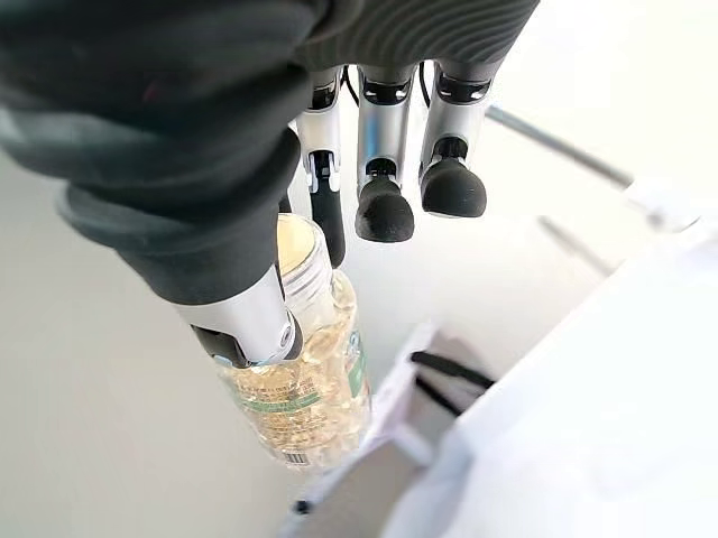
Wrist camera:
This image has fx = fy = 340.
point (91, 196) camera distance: 40 mm
